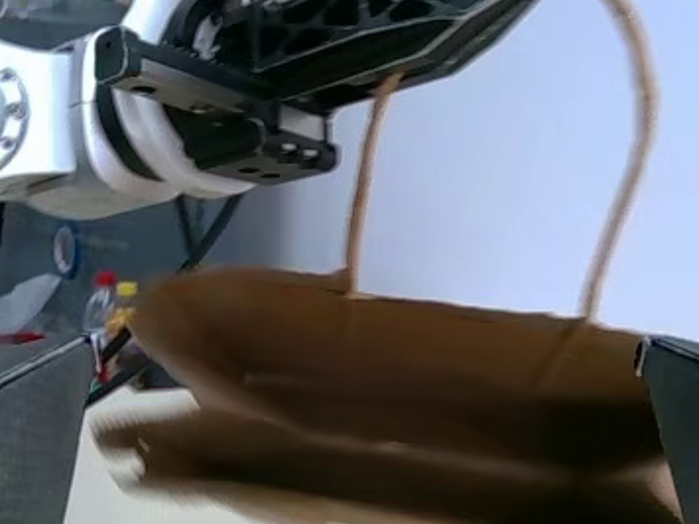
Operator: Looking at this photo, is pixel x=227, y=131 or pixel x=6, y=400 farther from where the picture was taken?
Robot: Pixel x=227, y=131
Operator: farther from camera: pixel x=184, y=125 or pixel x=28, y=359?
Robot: Pixel x=184, y=125
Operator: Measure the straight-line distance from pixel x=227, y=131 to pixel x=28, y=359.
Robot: 148 millimeters
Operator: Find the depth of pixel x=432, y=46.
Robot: 175 millimeters
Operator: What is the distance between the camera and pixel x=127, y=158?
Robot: 244 millimeters
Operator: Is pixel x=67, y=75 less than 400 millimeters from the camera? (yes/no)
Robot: Yes
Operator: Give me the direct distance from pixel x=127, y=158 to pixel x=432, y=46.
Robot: 113 millimeters
